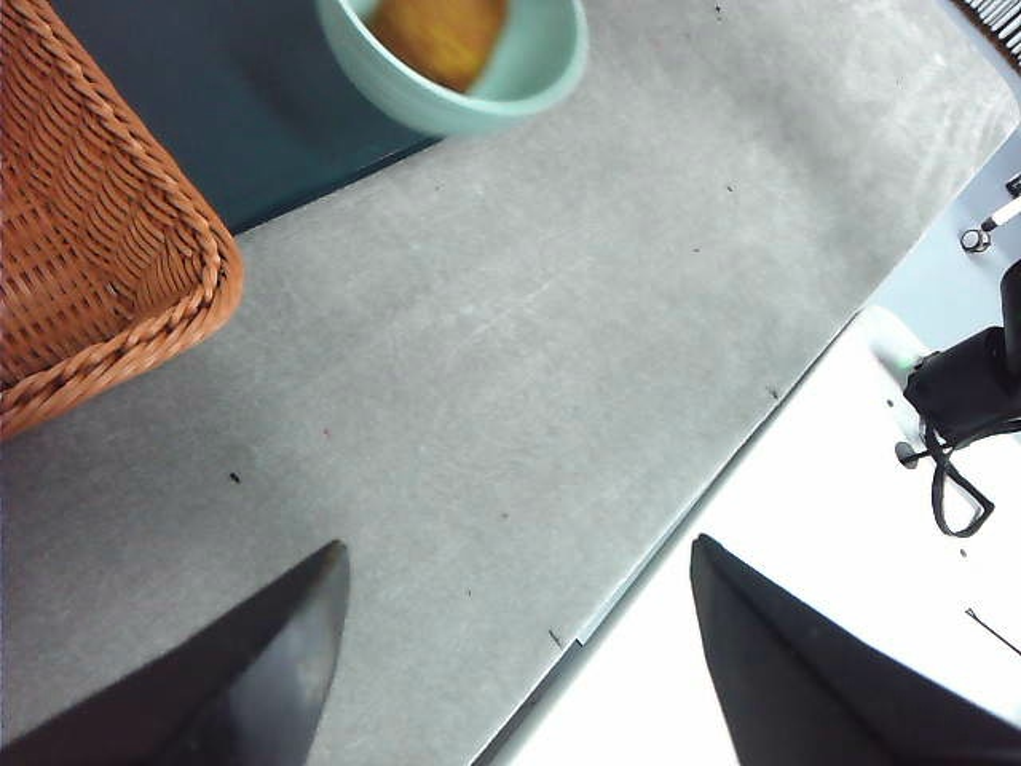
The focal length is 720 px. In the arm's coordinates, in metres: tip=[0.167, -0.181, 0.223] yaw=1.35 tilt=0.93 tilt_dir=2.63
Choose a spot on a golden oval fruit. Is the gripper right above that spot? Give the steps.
Golden oval fruit: at (439, 32)
Where the gripper would land: (340, 699)
Error right in the image ~ 0.001 m
Error up in the image ~ 0.312 m
Image right, in the arm's axes = (cos(yaw), sin(yaw)) = (cos(1.35), sin(1.35)) = (0.219, 0.976)
Image up, in the arm's axes = (-sin(yaw), cos(yaw)) = (-0.976, 0.219)
Move = error right * image right + error up * image up = 0.001 * (0.219, 0.976) + 0.312 * (-0.976, 0.219) = (-0.304, 0.069) m
Target = tip + move = (0.167, -0.181) + (-0.304, 0.069) = (-0.137, -0.112) m
Distance to move = sqrt((-0.304)**2 + 0.069**2) = 0.312 m
Lined up (within 0.02 m)? 0.312 >= 0.02, so no
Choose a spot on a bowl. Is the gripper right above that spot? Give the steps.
Bowl: at (480, 112)
Where the gripper would land: (340, 699)
Error right in the image ~ 0.021 m
Error up in the image ~ 0.245 m
Image right, in the arm's axes = (cos(yaw), sin(yaw)) = (cos(1.35), sin(1.35)) = (0.219, 0.976)
Image up, in the arm's axes = (-sin(yaw), cos(yaw)) = (-0.976, 0.219)
Move = error right * image right + error up * image up = 0.021 * (0.219, 0.976) + 0.245 * (-0.976, 0.219) = (-0.235, 0.074) m
Target = tip + move = (0.167, -0.181) + (-0.235, 0.074) = (-0.068, -0.107) m
Distance to move = sqrt((-0.235)**2 + 0.074**2) = 0.246 m
Lined up (within 0.02 m)? 0.246 >= 0.02, so no
